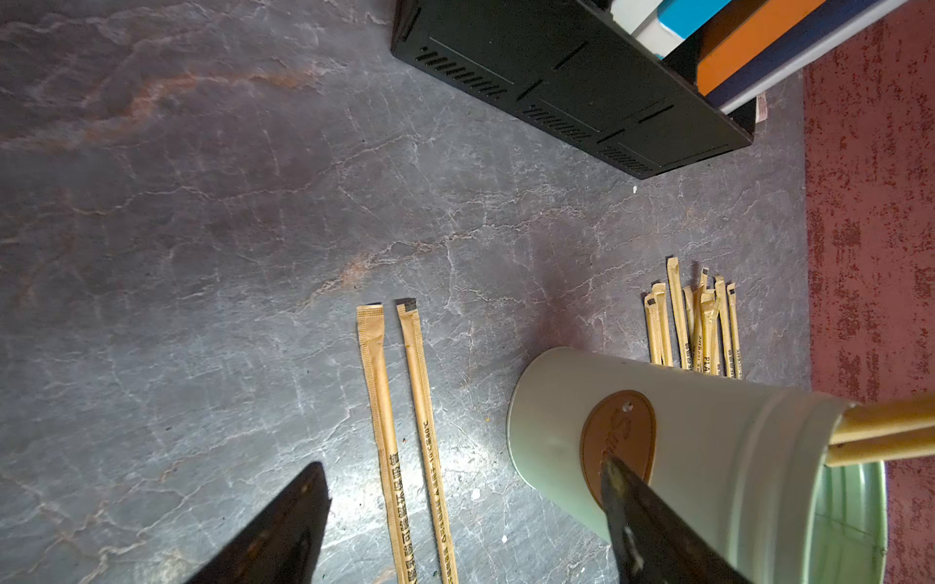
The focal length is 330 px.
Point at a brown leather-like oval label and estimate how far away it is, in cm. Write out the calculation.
Position in the image: (618, 430)
Edge pixels: (580, 449), (654, 449)
Span in the image = 654 − 580 = 74 px
True span ≈ 3.8 cm
Depth = focal length × true span / span in the image = 330 × 3.8 / 74 = 16.9 cm
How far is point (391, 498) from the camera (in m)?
0.195
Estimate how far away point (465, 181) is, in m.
0.224
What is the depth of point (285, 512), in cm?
7.4
